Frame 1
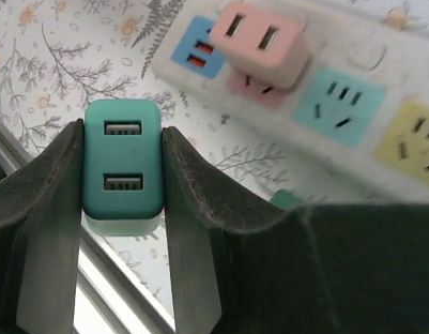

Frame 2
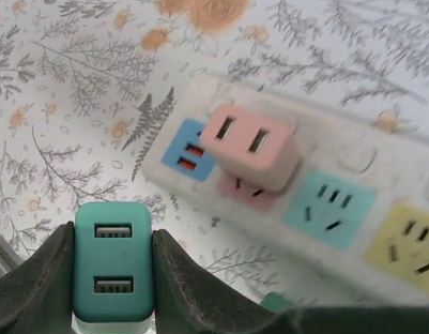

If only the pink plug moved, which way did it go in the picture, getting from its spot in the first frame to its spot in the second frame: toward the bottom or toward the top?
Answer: Toward the bottom
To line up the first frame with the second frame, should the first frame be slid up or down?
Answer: Down
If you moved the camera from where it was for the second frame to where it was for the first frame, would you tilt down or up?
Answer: Down
